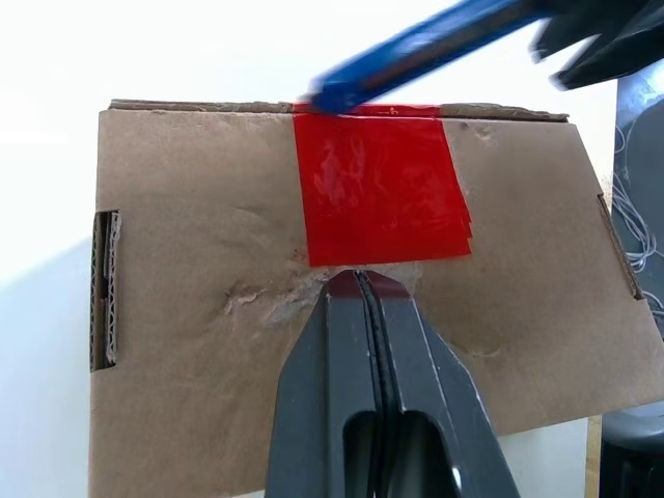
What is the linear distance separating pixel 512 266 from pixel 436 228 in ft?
0.081

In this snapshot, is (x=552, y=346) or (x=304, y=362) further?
(x=552, y=346)

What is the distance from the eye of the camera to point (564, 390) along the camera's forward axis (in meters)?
0.109

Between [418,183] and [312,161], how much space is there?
0.032 meters

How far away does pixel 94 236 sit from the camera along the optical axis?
92 mm

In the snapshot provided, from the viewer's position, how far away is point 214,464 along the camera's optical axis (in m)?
0.082

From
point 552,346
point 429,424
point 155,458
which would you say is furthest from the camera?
point 552,346

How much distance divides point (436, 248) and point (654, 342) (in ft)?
0.238

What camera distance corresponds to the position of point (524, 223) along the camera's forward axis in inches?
4.85

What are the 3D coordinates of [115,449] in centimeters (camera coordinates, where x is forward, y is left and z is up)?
(7.9, 4.2, -3.9)

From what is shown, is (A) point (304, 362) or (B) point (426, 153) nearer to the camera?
(A) point (304, 362)

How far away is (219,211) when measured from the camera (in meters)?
0.100

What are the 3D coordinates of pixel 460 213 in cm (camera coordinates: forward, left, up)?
(11.9, -3.7, 1.1)

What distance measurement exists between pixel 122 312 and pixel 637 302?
14.4cm

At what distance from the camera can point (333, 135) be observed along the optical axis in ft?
0.379

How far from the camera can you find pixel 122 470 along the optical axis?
0.078m

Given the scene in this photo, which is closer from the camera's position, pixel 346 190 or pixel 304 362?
pixel 304 362

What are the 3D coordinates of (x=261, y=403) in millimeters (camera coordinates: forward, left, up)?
(88, 15, -33)

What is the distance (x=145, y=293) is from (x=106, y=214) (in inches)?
0.82

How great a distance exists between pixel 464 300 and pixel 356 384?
60 millimetres

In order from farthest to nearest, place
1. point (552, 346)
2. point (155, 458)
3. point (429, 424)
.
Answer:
point (552, 346)
point (155, 458)
point (429, 424)

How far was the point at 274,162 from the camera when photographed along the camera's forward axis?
0.359 feet

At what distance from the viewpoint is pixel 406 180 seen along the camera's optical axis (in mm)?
119
